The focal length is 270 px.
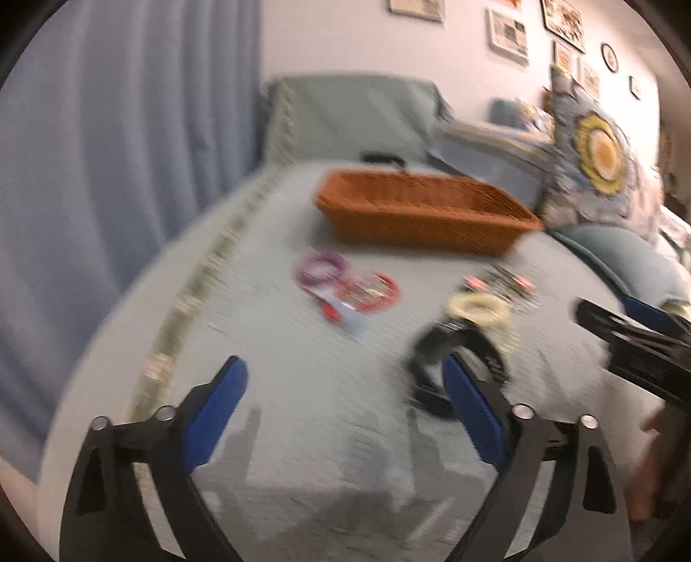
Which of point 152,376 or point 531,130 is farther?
point 531,130

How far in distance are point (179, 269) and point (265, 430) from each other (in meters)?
0.259

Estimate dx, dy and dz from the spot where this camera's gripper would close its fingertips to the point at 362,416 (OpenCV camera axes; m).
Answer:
(0.011, 0.046, 0.020)

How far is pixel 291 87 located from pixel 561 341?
4.224ft

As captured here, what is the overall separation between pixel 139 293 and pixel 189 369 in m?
0.174

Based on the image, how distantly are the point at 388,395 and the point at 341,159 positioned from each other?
108.3cm

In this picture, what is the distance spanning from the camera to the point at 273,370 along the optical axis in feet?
0.587

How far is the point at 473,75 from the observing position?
3.268 ft

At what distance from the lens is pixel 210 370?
176 mm

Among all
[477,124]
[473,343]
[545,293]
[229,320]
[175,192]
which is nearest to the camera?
[473,343]

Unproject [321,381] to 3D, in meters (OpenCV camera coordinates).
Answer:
(-0.016, 0.065, 0.173)

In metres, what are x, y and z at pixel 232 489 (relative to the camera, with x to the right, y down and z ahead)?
(-0.064, 0.115, 0.108)

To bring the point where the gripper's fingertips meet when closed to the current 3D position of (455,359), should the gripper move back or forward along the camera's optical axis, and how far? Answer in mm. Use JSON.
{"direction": "back", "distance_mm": 29}

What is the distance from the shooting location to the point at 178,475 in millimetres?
42

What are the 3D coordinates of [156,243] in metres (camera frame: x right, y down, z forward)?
(-0.374, -0.085, 0.425)

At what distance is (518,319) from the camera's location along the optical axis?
8.51 inches

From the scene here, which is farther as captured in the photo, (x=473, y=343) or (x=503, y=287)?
(x=503, y=287)

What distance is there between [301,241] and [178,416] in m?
0.295

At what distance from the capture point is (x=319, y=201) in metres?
0.287

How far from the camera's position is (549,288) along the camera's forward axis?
25.7cm

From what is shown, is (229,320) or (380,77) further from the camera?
(380,77)

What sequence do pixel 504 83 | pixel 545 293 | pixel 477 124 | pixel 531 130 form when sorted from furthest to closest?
pixel 504 83
pixel 531 130
pixel 477 124
pixel 545 293

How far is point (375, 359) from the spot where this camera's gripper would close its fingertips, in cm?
6.3

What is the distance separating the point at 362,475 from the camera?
11.9 centimetres

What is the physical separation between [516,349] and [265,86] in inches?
55.10

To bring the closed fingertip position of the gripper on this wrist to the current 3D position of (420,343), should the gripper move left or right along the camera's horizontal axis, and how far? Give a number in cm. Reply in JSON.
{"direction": "right", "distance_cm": 4.8}

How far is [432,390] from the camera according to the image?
152mm
